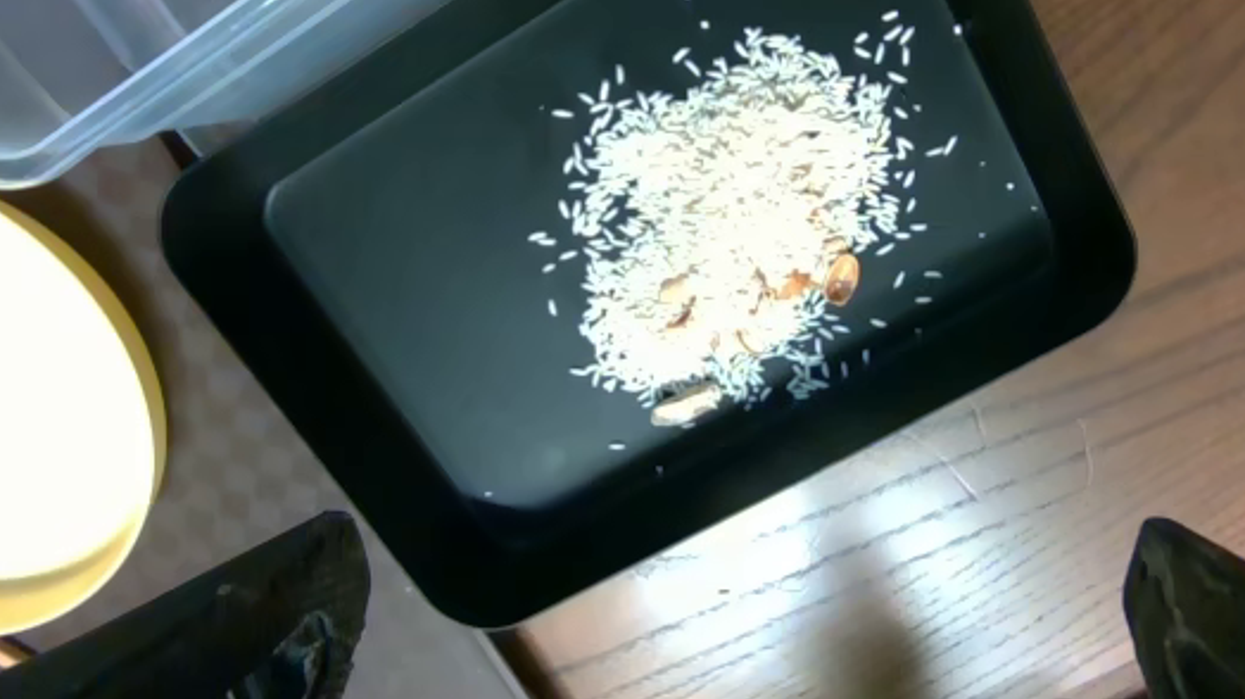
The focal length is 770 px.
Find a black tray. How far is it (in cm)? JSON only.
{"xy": [355, 260], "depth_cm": 28.1}
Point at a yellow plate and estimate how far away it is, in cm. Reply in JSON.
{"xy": [74, 424], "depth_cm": 29.7}
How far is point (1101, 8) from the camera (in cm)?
26.0
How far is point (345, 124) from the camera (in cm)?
26.6
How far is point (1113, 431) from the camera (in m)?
0.301
